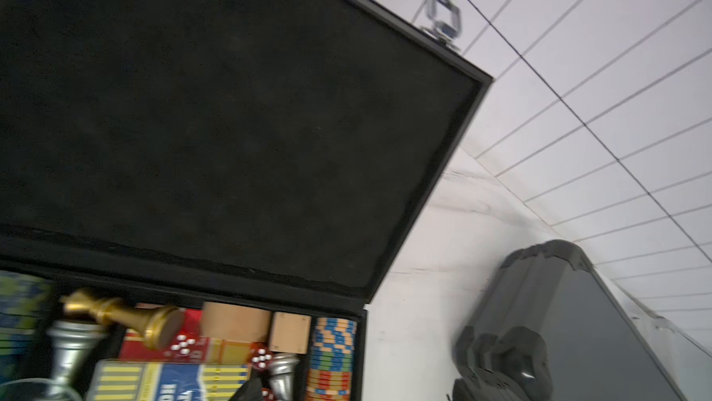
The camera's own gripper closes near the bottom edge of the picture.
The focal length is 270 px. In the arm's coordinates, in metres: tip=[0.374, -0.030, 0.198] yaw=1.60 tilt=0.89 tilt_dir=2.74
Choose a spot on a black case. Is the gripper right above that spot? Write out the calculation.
Black case: pixel (198, 151)
Going straight down, the gripper lands at: (262, 355)
Offset right in the image: about -0.065 m
Offset up in the image: about 0.130 m
Image right, in the arm's axes = (cos(yaw), sin(yaw)) = (cos(1.60), sin(1.60)) = (-0.029, 1.000)
Image up, in the arm's axes = (-sin(yaw), cos(yaw)) = (-1.000, -0.029)
Move = offset right * image right + offset up * image up = -0.065 * (-0.029, 1.000) + 0.130 * (-1.000, -0.029) = (-0.128, -0.069) m
Goal = tip + move = (0.374, -0.030) + (-0.128, -0.069) = (0.246, -0.099) m
Length of the move = sqrt((-0.128)^2 + (-0.069)^2) = 0.145 m
Lined up (within 0.02 m)? 0.145 >= 0.02, so no
